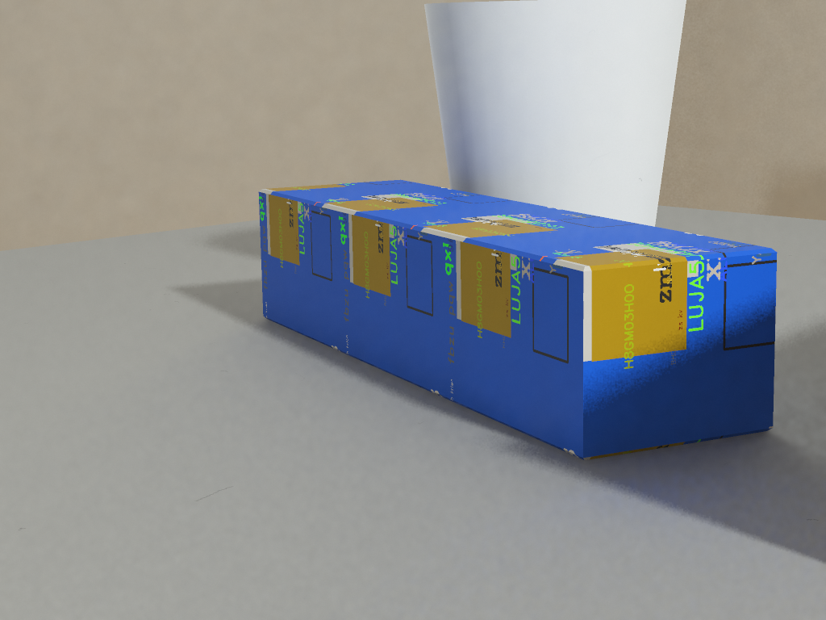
farther target (the spot at column 604, row 391, the cup at column 558, row 100)	The cup at column 558, row 100
the box at column 531, row 311 depth from viewpoint	31.5 centimetres
the spot at column 554, row 618 depth value	22.3 centimetres
camera-to-spot at column 693, row 272 distance	30.7 centimetres
depth of the spot at column 281, row 4	298.3 centimetres
camera range to the spot at column 623, row 375	30.3 centimetres
